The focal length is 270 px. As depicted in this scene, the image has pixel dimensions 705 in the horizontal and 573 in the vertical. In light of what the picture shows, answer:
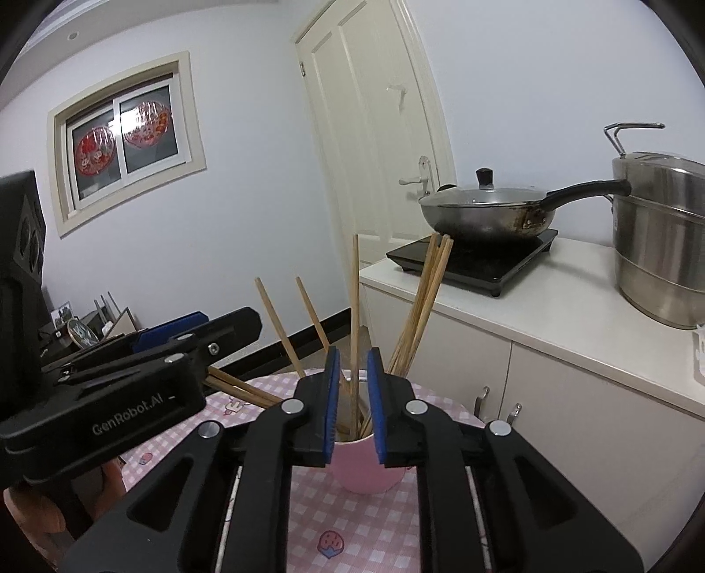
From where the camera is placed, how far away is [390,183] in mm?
1143

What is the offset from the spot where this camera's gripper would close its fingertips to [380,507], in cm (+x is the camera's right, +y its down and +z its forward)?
(2.8, 18.5, 7.8)

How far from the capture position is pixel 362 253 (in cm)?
158.0

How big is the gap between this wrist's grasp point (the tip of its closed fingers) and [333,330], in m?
1.82

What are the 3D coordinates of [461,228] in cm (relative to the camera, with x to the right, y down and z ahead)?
(21.0, -11.2, 48.0)

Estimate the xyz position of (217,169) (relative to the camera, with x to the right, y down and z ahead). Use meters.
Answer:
(-0.759, -0.669, 1.308)

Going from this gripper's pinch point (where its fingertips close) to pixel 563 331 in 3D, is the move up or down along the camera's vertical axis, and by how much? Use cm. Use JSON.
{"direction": "down", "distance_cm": 2.2}

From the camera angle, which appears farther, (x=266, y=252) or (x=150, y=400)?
(x=266, y=252)

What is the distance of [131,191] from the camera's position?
109.3cm

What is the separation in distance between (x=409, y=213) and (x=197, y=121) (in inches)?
51.00

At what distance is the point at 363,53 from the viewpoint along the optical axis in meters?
0.88

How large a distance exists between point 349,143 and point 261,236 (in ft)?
2.40

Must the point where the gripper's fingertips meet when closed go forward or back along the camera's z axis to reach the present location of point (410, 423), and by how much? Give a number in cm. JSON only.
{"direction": "back", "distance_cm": 5.5}

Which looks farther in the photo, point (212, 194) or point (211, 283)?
point (211, 283)

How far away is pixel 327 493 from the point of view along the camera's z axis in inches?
9.23

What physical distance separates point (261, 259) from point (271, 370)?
69.9 centimetres

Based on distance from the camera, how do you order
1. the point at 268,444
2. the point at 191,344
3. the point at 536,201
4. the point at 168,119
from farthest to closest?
the point at 168,119, the point at 536,201, the point at 191,344, the point at 268,444

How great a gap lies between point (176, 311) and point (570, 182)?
186.5 centimetres

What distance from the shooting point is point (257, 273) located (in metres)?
1.58

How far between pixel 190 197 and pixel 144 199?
11.23 inches

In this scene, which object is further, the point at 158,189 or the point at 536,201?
the point at 158,189

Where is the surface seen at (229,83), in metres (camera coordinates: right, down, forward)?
(-0.733, -1.229, 1.177)

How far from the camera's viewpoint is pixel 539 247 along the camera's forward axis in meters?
0.45

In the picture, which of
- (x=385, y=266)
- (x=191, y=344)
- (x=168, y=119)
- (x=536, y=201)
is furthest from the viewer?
(x=168, y=119)

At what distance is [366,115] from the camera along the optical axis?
1065 mm

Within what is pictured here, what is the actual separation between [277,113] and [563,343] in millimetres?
1750

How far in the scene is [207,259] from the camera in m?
1.40
